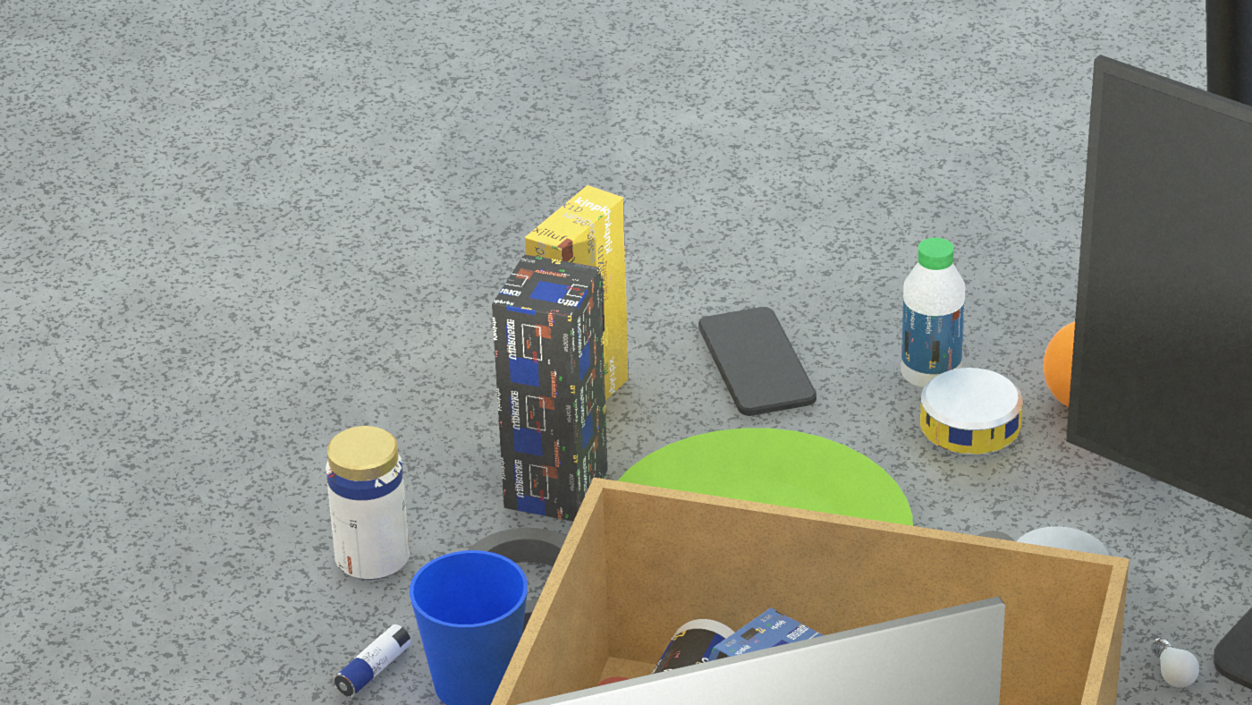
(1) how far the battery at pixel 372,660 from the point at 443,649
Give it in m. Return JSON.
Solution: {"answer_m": 0.09}
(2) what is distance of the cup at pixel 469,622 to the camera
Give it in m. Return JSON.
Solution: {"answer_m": 2.44}
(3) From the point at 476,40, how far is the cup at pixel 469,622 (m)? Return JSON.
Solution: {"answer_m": 0.94}
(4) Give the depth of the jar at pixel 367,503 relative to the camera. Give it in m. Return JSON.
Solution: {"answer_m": 2.49}
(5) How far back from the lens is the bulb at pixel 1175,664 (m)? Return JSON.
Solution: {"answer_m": 2.40}
